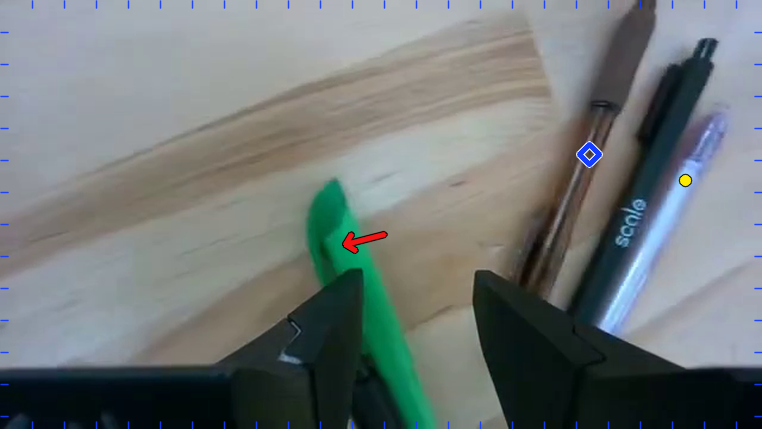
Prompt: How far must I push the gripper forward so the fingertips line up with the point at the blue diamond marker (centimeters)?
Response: ~3.6 cm

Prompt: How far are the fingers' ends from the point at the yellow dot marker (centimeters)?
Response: ~10.5 cm

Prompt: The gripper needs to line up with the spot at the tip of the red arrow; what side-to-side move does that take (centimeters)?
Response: left 2.2 cm

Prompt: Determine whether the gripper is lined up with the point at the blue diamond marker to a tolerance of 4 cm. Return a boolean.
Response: false

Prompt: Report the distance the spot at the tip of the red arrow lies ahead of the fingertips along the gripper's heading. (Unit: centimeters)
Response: ~0.9 cm

